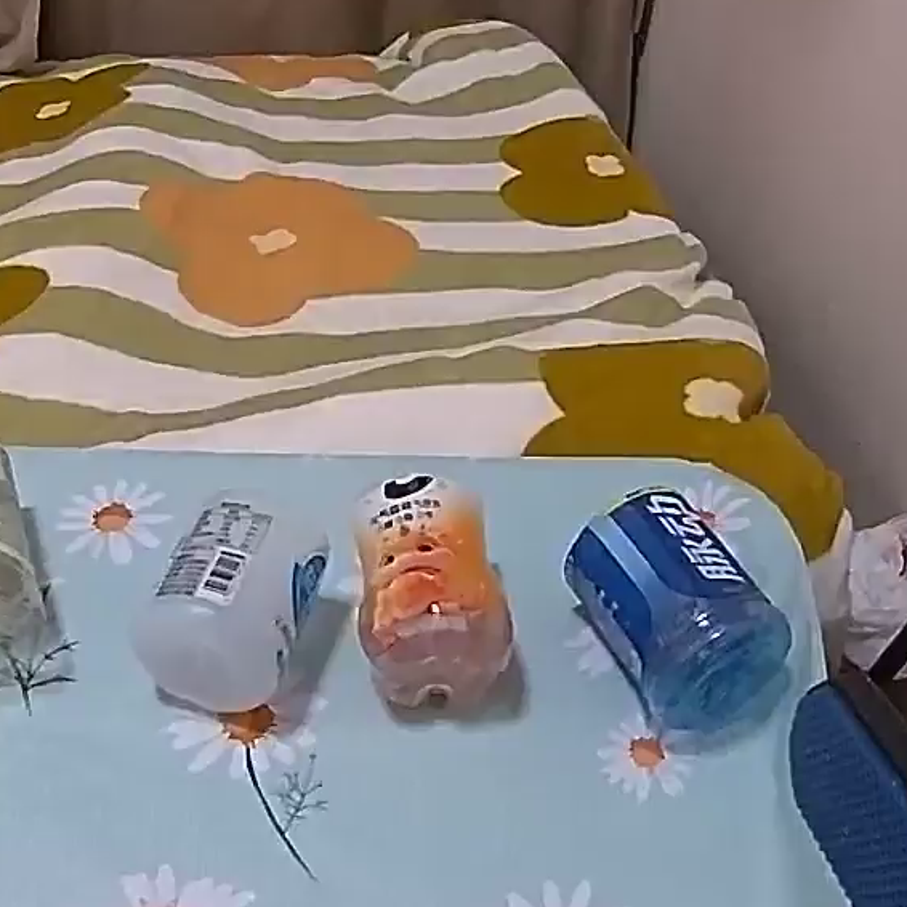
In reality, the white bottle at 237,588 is 5.6cm wide.
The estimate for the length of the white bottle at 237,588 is 8.7cm.
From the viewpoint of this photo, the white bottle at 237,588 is 36.4cm away.
